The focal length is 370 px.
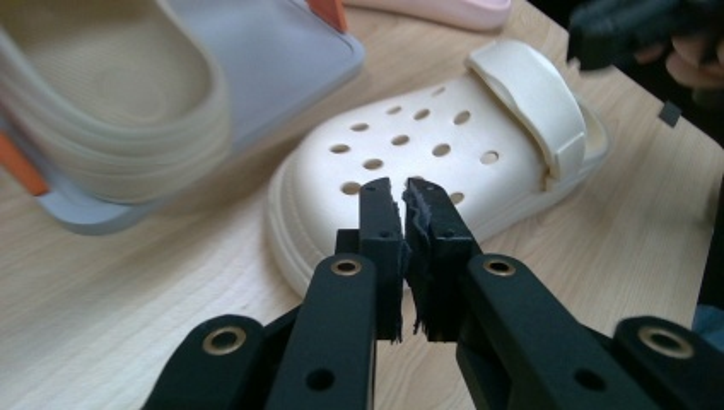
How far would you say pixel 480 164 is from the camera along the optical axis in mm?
184

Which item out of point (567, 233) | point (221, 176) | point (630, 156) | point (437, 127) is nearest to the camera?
point (437, 127)

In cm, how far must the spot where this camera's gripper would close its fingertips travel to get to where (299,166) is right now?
7.5

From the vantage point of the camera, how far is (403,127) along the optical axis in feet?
0.637

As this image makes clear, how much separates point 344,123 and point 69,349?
0.523 feet

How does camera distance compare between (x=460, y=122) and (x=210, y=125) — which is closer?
(x=210, y=125)

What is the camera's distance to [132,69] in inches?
7.56

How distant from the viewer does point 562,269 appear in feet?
0.856

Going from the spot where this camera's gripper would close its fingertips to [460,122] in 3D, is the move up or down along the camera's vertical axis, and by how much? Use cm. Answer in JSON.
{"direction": "up", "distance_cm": 5.2}

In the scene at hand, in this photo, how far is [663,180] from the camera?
35.5cm

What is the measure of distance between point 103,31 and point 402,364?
0.787 feet

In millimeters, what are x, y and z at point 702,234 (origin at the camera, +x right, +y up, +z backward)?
(304, -26, -329)

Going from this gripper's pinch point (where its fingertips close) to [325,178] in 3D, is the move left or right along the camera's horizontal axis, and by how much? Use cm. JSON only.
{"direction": "left", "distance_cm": 2.6}

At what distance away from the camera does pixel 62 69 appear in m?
0.181

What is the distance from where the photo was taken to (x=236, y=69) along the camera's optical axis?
25.7cm

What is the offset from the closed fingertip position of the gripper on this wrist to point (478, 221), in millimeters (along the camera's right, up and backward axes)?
(50, -1, -76)

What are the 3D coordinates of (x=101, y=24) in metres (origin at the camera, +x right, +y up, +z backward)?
(-0.142, 0.098, -0.200)

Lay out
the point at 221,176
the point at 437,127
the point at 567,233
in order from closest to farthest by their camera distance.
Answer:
1. the point at 437,127
2. the point at 221,176
3. the point at 567,233

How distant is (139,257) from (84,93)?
0.274 feet

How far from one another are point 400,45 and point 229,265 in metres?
0.258

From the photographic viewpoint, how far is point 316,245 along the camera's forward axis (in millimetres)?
163

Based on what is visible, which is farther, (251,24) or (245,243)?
(251,24)

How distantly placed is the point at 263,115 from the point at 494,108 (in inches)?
5.62

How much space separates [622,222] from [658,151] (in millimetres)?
137

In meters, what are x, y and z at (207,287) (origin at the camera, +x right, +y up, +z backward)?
(-0.078, -0.042, -0.187)

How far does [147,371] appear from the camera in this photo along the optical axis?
0.162 meters

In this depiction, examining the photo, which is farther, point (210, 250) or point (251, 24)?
point (251, 24)
